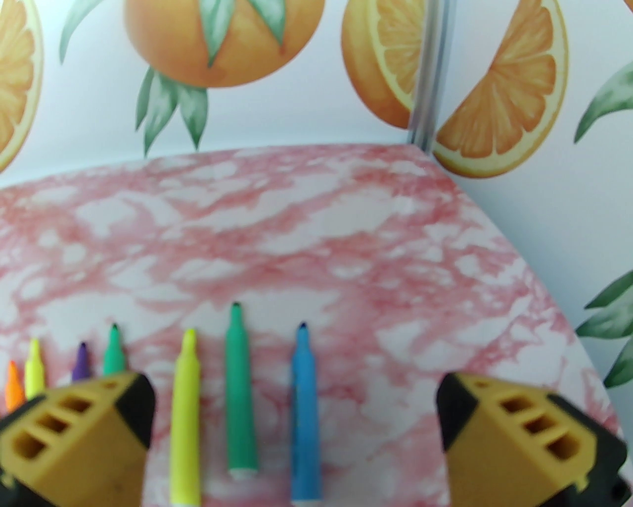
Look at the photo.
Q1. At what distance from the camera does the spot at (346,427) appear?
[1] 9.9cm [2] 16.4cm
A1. [2] 16.4cm

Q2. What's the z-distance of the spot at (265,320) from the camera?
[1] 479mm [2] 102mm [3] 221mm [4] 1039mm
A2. [3] 221mm

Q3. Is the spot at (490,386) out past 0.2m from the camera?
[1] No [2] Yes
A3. [1] No

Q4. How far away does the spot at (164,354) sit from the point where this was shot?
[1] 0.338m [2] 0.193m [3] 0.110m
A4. [2] 0.193m

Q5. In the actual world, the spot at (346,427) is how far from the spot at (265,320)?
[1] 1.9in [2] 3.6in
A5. [2] 3.6in

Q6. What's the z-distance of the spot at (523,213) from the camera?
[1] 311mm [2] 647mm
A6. [1] 311mm

